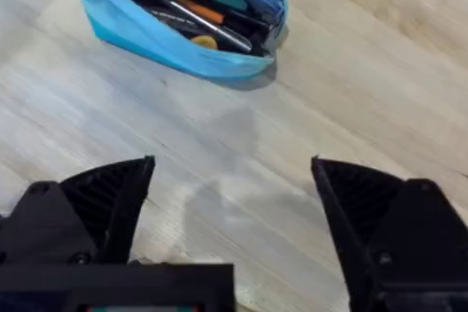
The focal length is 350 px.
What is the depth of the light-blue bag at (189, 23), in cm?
39.9
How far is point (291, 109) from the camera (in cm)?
41.8
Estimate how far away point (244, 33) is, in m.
0.395
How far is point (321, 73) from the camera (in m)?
0.422
